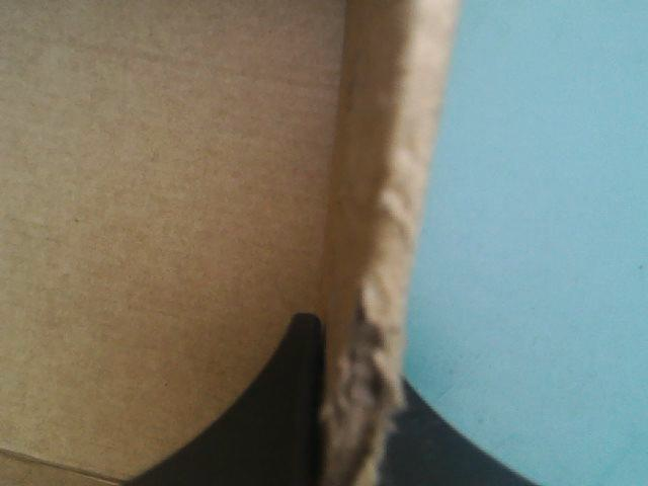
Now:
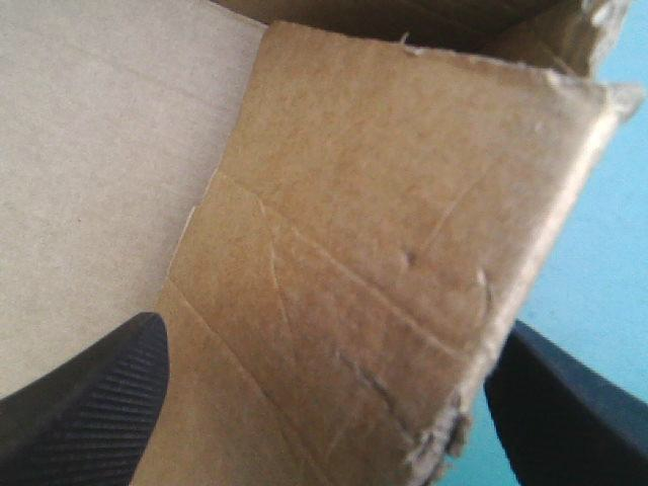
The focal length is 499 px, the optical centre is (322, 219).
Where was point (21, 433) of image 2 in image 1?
on the gripper
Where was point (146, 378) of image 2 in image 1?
on the gripper
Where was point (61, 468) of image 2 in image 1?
on the gripper
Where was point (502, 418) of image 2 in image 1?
on the gripper
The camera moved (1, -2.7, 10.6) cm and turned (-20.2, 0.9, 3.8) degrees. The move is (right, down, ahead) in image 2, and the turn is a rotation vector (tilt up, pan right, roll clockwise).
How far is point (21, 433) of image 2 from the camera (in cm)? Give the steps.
Same point in image 1: it moves with the camera, so can't triangulate
Depth by eye ≈ 7.0 cm
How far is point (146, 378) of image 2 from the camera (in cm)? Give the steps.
Same point in image 1: it moves with the camera, so can't triangulate
Depth by eye ≈ 10.8 cm
